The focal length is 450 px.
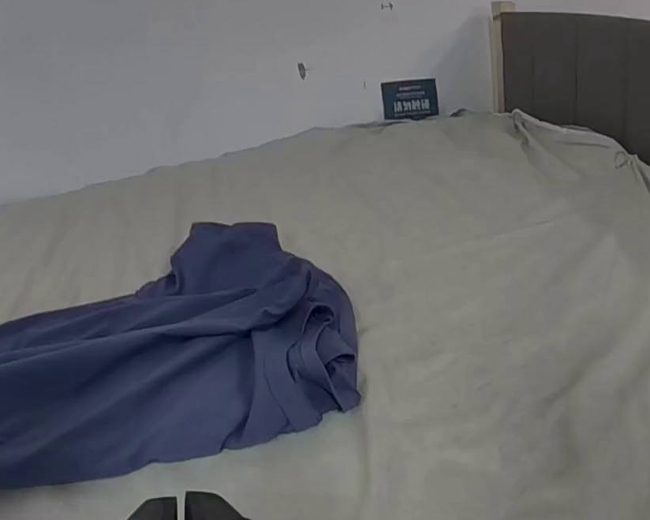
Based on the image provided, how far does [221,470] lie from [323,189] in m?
0.558

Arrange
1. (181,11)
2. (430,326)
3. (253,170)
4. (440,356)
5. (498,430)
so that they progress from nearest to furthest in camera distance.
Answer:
(498,430) → (440,356) → (430,326) → (253,170) → (181,11)

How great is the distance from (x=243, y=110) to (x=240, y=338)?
0.923 metres

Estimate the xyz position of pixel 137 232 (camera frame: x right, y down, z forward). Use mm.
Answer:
(-301, -49, 685)

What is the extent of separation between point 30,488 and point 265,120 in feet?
3.597

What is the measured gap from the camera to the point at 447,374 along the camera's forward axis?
37.9 cm

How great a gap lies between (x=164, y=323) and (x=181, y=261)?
0.092 m

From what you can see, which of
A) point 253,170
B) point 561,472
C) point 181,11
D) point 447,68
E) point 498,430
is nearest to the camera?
point 561,472

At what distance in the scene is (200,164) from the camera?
103.7 centimetres

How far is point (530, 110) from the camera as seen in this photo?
1120 mm

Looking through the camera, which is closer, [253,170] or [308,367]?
[308,367]

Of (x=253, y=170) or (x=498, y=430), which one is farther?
(x=253, y=170)

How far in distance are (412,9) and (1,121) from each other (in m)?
1.195

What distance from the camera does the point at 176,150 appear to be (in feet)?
3.809

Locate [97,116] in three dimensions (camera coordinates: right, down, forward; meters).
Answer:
(-0.584, -0.403, 1.060)

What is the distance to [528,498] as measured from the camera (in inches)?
10.58

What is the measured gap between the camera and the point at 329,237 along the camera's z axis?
609 millimetres

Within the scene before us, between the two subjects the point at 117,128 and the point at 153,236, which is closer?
the point at 153,236

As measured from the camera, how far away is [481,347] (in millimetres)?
408

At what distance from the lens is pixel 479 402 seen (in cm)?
35.0

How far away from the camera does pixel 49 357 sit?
0.353m

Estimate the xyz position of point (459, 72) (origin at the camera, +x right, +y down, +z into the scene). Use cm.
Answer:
(43.4, -55.9, 128.9)

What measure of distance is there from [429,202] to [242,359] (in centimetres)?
43.1
